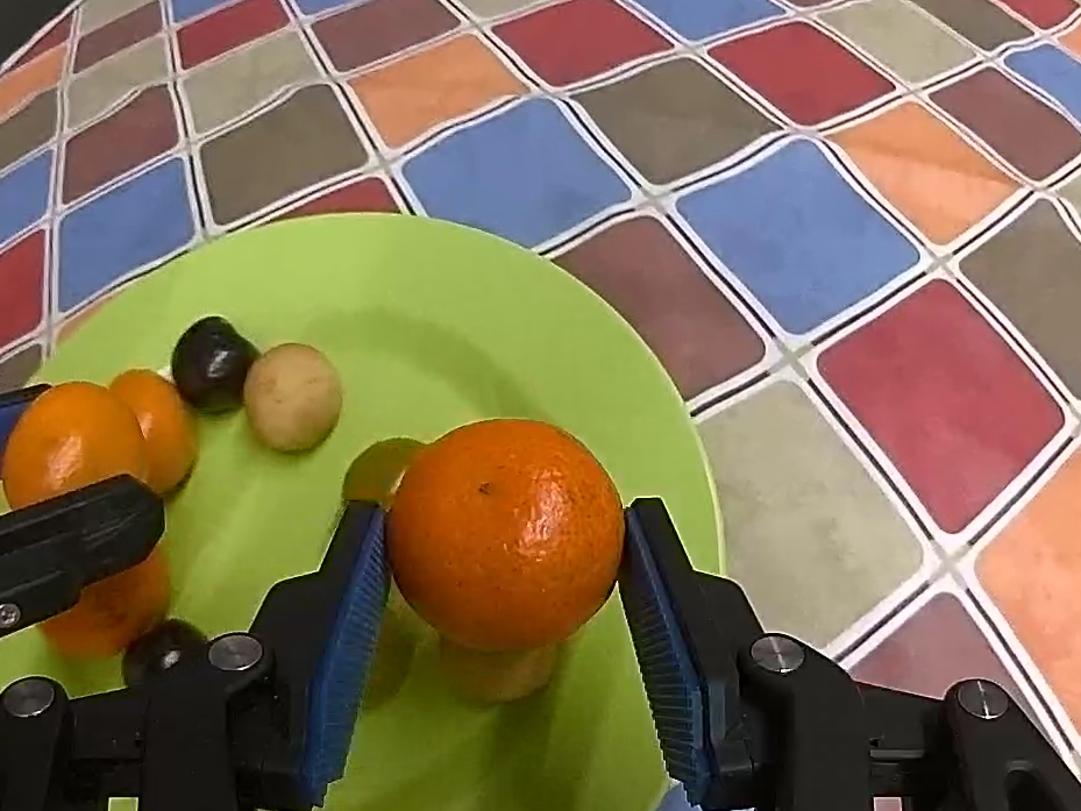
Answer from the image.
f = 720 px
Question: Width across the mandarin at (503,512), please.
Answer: 3.8 cm, roughly.

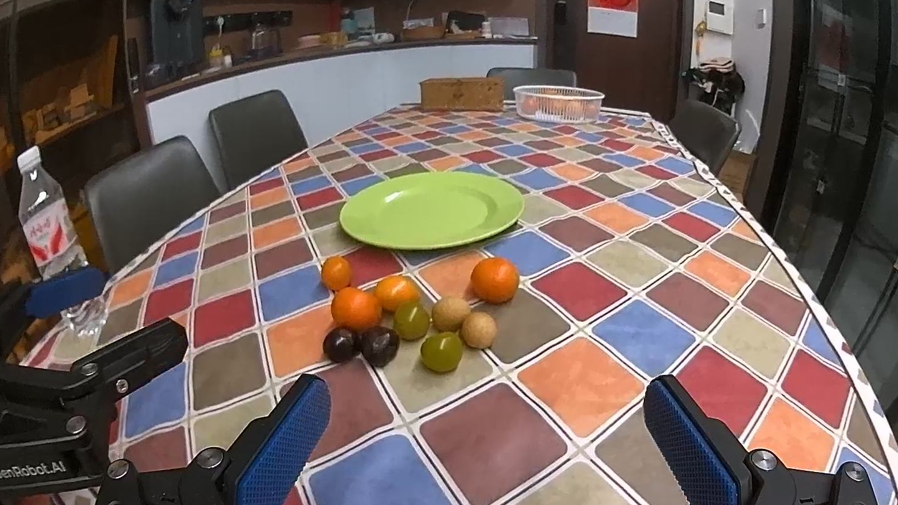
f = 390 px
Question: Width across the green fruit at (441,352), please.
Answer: 2.9 cm, roughly.

